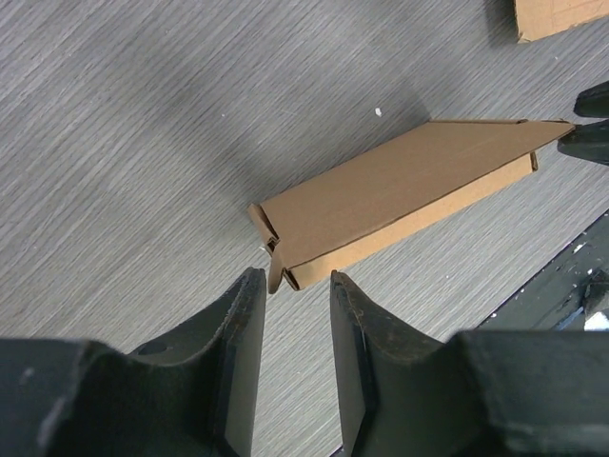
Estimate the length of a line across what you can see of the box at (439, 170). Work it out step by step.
Actual size ≈ 13.5 cm
Opposite edges: (268, 251), (545, 121)
Apparent size = √((545 − 268)² + (251 − 121)²) = 306 px
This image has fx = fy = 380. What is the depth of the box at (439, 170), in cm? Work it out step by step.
Distance = focal length × actual size ÷ apparent size = 380 × 13.5 ÷ 306 = 16.8 cm
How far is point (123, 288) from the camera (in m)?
0.230
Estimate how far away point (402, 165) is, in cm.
19.1
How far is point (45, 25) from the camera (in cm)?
18.5
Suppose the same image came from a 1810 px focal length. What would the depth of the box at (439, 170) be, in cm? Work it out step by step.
Distance = focal length × actual size ÷ apparent size = 1810 × 13.5 ÷ 306 = 79.9 cm
